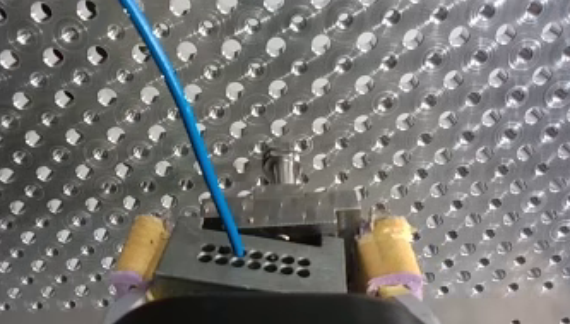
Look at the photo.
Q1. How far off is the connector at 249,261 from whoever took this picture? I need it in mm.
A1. 128 mm

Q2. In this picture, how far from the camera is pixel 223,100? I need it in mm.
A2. 251 mm

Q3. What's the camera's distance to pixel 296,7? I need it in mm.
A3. 229 mm

